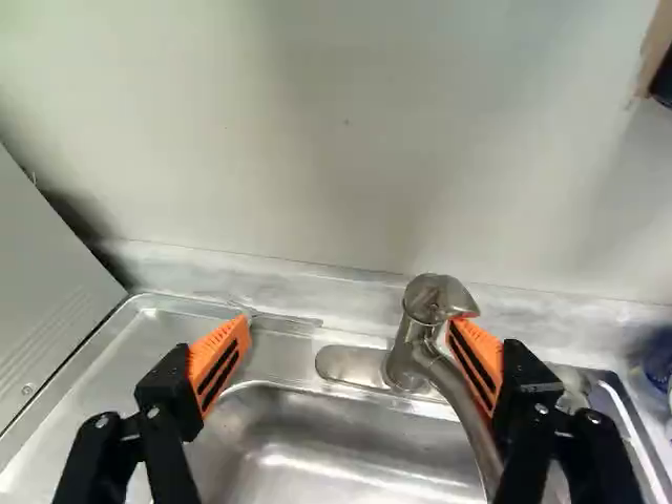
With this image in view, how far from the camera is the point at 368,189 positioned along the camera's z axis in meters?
0.296

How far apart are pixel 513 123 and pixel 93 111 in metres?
0.457

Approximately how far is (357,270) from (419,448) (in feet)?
0.980

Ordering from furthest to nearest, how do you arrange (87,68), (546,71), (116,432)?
(87,68) > (546,71) > (116,432)

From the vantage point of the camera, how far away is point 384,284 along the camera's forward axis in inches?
14.76

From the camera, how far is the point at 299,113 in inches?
9.91

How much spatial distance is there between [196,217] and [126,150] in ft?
0.368

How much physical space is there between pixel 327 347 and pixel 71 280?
0.380 metres

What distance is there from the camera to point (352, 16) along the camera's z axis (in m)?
0.195

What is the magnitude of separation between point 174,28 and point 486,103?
28.8 cm

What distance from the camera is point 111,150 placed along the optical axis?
12.47 inches

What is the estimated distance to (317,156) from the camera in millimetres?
279

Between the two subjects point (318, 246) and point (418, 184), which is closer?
point (418, 184)

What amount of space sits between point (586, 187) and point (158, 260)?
23.38 inches

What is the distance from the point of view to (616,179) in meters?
0.240

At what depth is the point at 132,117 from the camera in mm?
281

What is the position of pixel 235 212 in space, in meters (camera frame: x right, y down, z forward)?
(-0.155, -0.071, 0.353)

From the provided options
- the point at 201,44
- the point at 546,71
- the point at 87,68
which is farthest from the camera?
the point at 87,68

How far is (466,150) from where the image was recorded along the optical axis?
24.9 cm

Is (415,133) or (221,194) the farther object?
(221,194)

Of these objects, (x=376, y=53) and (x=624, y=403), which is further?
(x=624, y=403)

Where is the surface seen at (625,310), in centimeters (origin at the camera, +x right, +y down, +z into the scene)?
(38.2, 6.4, 33.3)

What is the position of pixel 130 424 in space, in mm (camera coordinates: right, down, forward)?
(-90, 68, 103)
